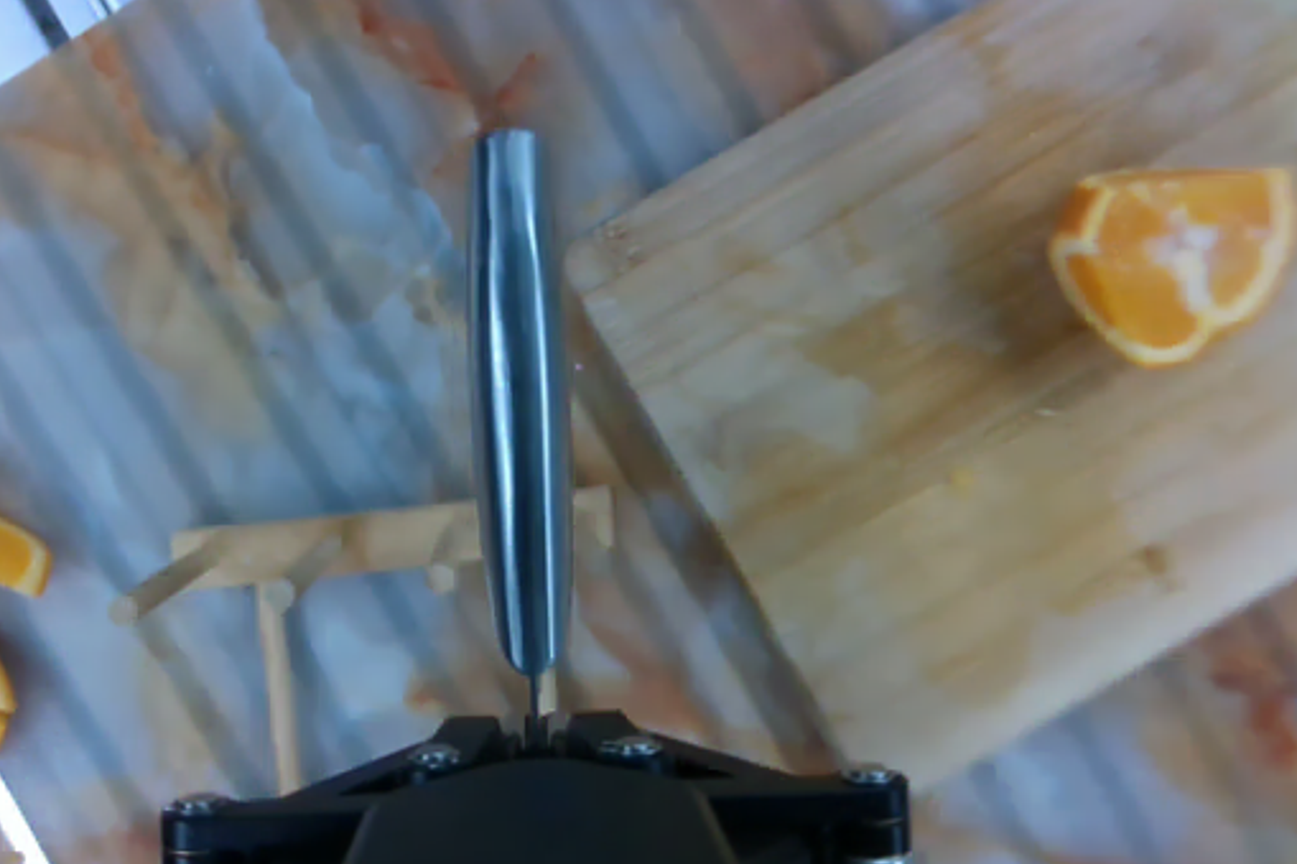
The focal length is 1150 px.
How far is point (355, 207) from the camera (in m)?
0.41
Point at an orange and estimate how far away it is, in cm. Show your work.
Position in the image: (1173, 245)
Edges: (1056, 270), (1285, 265)
Size in the image = sqrt((1285 - 1056)^2 + (270 - 265)^2) = 229 px
Actual size ≈ 7.5 cm
Depth = focal length * actual size / size in the image = 1150 * 7.5 / 229 = 37.7 cm
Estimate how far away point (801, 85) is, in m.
0.41
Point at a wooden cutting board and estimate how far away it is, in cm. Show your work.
Position in the image: (1002, 505)
Edges: (914, 43), (1240, 605)
Size in the image = sqrt((1240 - 914)^2 + (605 - 43)^2) = 650 px
Actual size ≈ 23.1 cm
Depth = focal length * actual size / size in the image = 1150 * 23.1 / 650 = 40.9 cm
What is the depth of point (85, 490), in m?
0.42
